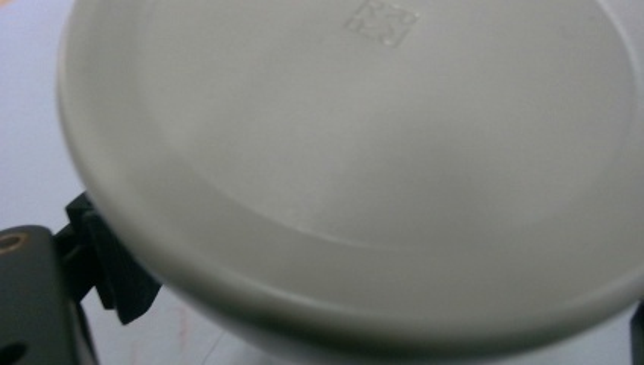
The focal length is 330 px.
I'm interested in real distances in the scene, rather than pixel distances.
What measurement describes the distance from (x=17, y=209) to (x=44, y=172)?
2.4cm

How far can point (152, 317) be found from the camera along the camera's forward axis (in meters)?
0.163

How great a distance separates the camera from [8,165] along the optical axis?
0.642ft

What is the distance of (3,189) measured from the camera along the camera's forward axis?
0.188m

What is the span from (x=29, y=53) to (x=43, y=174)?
0.110 metres

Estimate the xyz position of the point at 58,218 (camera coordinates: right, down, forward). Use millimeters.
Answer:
(-147, 20, 182)

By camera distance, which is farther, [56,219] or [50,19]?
[50,19]

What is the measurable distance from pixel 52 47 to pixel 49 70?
24mm

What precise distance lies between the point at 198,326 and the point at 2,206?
133 mm

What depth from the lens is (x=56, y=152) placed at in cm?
20.2

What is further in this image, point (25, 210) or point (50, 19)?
point (50, 19)

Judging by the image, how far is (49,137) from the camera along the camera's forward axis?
0.207m

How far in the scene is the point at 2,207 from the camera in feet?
0.600

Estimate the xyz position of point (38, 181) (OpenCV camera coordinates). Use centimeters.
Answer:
(-16.6, -0.1, 19.2)

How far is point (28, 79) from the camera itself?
22.7cm

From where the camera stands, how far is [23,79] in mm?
227

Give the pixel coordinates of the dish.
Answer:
(363, 152)
